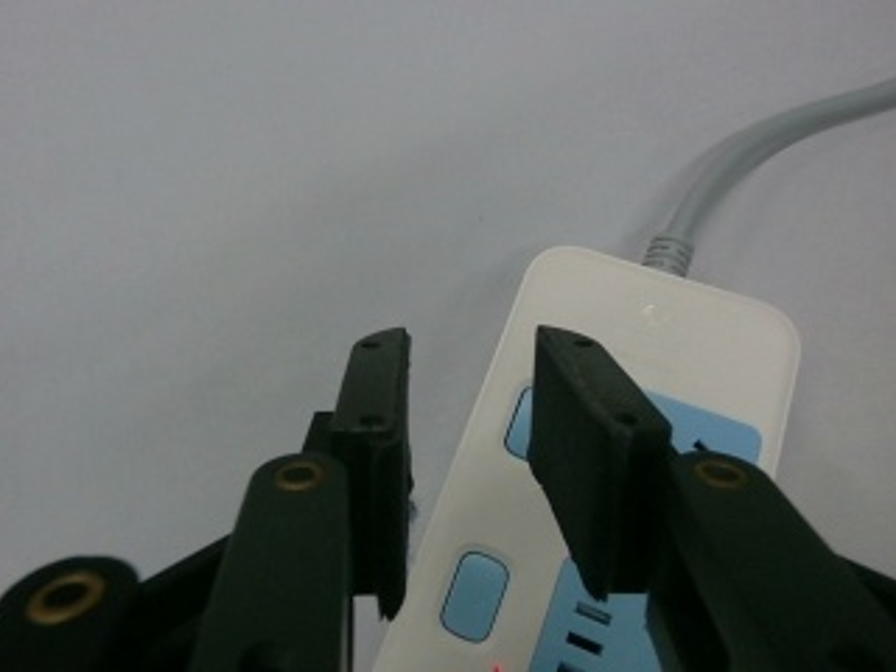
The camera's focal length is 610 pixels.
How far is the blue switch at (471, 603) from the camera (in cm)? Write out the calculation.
Actual span ~ 1.8 cm
Endpoints: (459, 637), (489, 558)
Span in pixels = sqrt((489 - 459)**2 + (637 - 558)**2) = 85 px
Distance = focal length * actual span / span in pixels = 610 * 1.8 / 85 = 12.9 cm
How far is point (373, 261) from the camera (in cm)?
20.2
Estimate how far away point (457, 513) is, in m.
0.144
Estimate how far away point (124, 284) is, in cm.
20.8
